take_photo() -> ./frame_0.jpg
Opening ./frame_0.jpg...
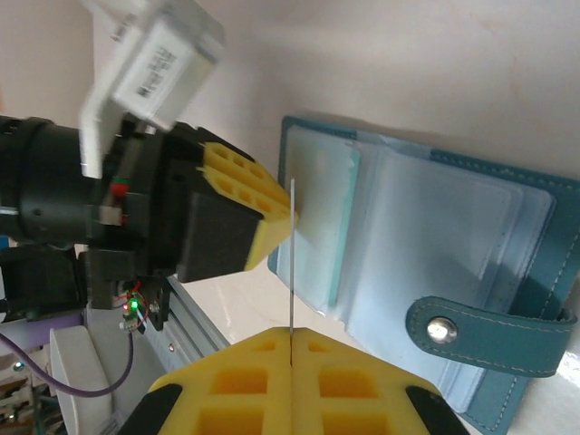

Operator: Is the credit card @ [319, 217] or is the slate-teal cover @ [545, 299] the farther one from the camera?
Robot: The credit card
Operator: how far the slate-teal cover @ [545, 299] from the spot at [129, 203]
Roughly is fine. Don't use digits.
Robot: Sixteen centimetres
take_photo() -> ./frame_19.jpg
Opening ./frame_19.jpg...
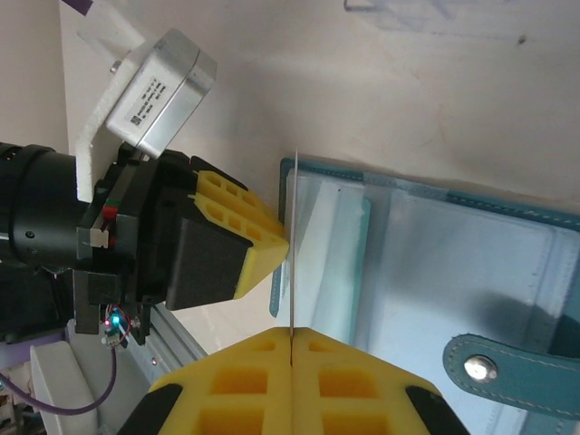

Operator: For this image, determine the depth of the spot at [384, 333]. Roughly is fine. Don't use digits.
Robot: Eighteen centimetres
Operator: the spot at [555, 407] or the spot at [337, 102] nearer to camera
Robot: The spot at [555, 407]
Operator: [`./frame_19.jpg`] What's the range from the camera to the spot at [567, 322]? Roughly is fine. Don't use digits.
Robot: Twelve centimetres
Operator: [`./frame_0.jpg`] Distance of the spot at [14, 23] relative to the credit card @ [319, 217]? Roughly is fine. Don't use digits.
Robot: Sixty-one centimetres
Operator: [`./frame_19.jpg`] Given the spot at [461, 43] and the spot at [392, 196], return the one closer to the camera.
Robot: The spot at [461, 43]
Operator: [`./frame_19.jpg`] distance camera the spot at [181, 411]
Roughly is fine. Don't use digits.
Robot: Six centimetres
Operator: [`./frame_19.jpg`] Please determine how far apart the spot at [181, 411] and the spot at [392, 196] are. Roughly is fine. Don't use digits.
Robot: Thirteen centimetres
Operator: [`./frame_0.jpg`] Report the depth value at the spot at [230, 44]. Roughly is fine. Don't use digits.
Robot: Twenty-six centimetres
